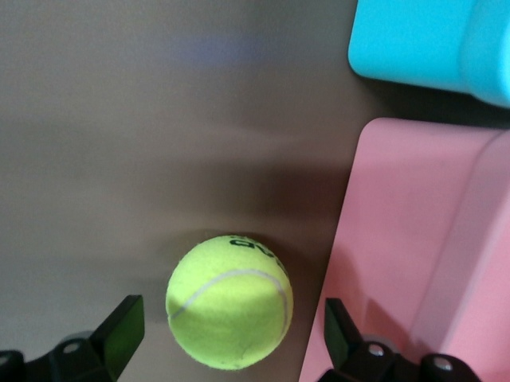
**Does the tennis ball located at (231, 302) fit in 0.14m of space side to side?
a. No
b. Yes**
b.

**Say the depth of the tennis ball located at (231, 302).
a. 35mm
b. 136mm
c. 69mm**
b.

